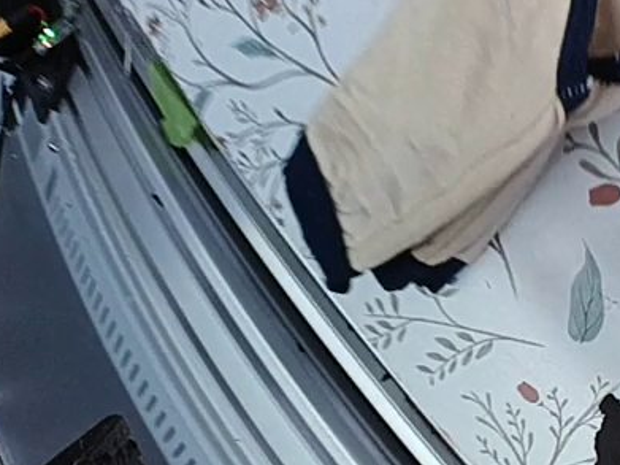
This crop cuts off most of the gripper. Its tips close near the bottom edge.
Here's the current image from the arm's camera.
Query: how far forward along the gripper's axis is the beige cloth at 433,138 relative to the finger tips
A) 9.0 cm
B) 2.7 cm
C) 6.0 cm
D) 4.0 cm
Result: A) 9.0 cm
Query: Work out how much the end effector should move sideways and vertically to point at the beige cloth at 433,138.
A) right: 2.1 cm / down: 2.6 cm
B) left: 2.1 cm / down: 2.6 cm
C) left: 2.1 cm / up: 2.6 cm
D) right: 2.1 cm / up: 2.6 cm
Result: D) right: 2.1 cm / up: 2.6 cm
